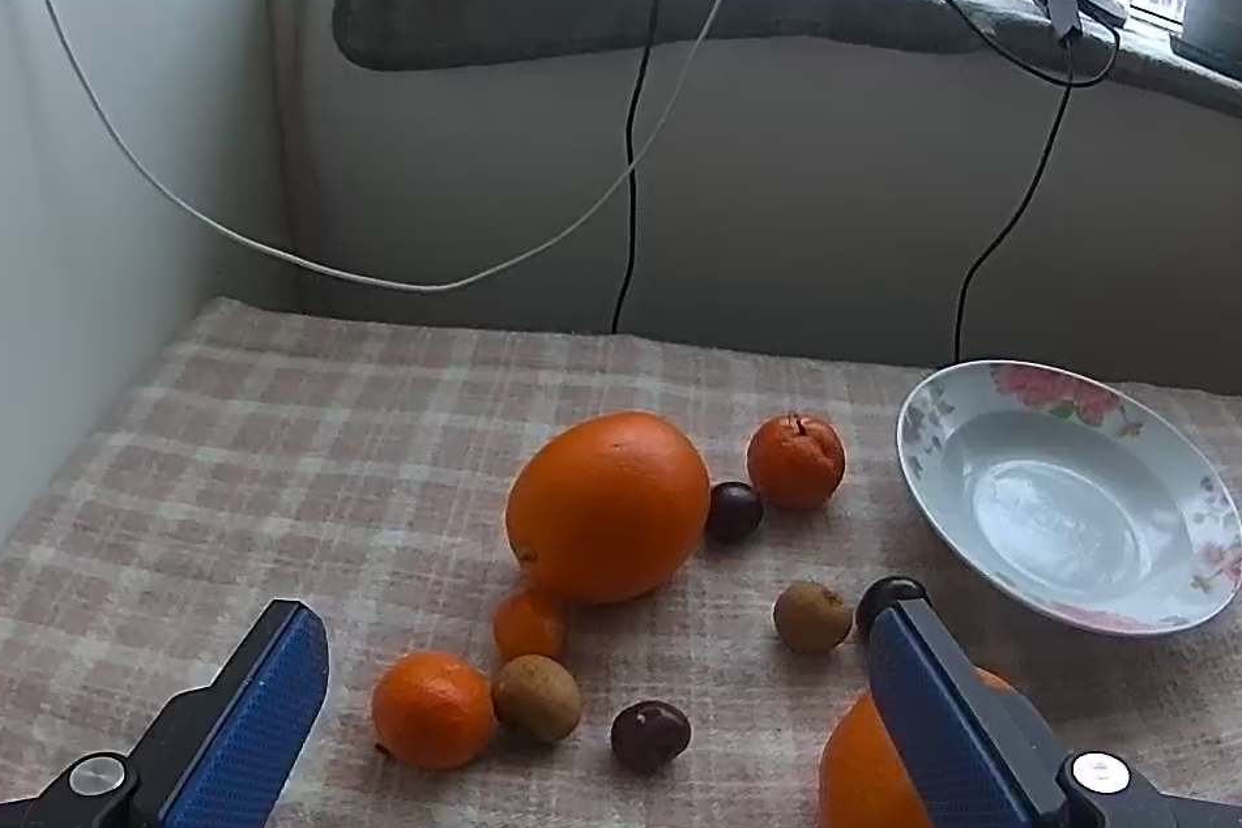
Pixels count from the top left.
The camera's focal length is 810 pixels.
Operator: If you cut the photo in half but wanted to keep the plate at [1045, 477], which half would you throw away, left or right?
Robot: left
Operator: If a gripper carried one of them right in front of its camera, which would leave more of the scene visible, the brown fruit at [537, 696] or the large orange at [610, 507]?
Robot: the brown fruit
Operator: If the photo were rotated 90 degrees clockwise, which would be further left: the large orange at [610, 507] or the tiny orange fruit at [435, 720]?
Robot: the tiny orange fruit
